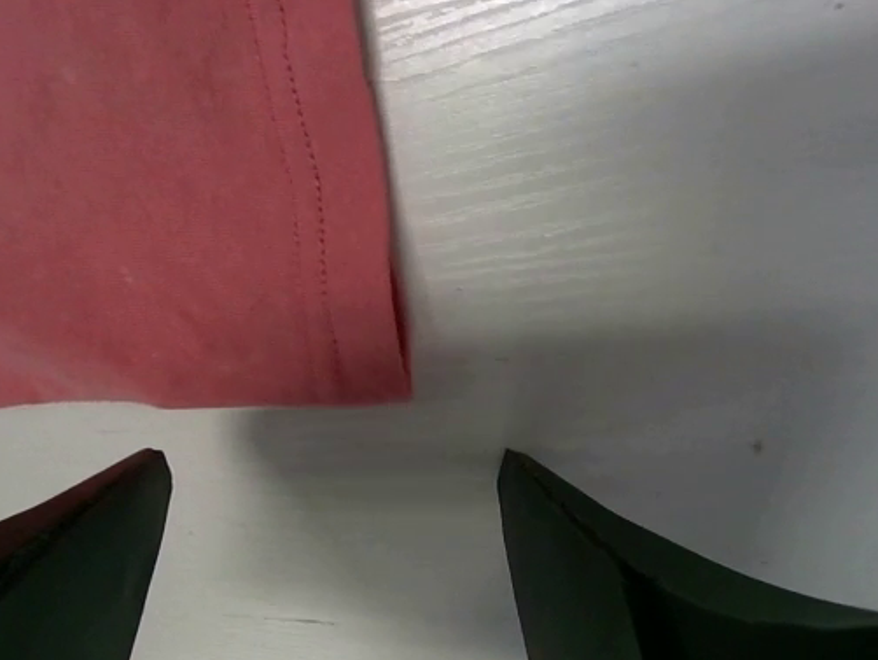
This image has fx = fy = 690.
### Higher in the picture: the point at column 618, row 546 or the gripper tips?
the gripper tips

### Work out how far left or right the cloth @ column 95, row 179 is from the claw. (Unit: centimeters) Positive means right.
-5.2

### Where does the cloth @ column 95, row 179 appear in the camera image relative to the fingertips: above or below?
above

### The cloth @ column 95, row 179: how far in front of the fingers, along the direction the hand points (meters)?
0.047

